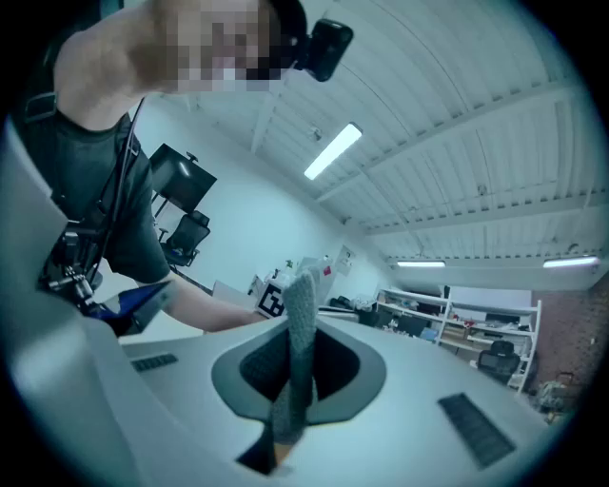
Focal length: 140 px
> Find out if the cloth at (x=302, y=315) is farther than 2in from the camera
Yes
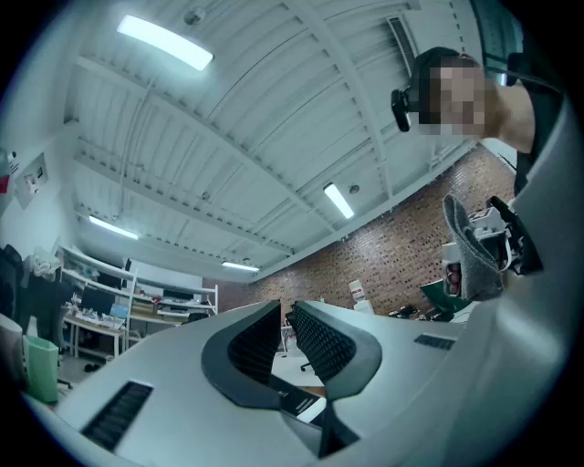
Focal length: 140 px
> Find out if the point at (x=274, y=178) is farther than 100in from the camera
No
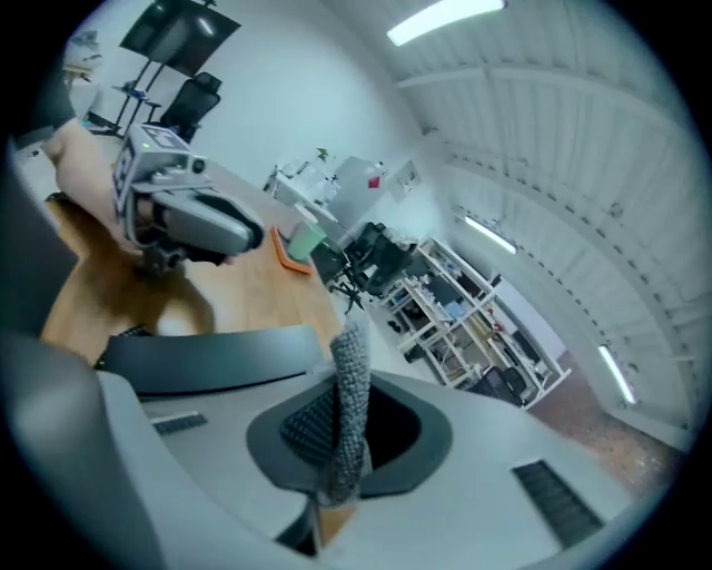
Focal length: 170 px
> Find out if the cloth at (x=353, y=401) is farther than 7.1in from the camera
No
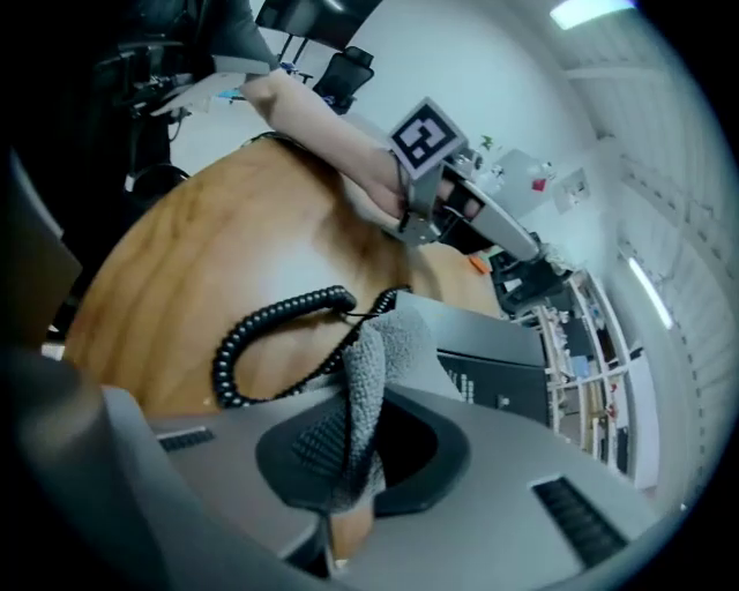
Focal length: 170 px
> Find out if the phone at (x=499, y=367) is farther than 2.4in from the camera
Yes
